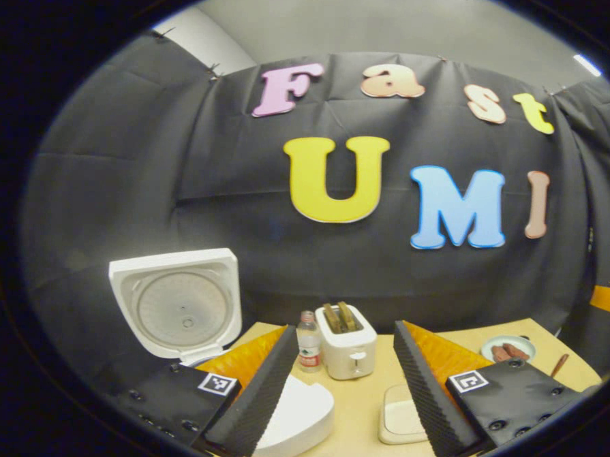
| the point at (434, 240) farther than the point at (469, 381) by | 59.8 centimetres |
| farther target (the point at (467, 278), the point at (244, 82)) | the point at (244, 82) |
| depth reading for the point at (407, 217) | 66.2 centimetres |
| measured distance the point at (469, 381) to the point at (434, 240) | 70.7 centimetres |
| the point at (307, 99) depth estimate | 71.2 centimetres |
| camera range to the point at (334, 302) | 75.5 centimetres |
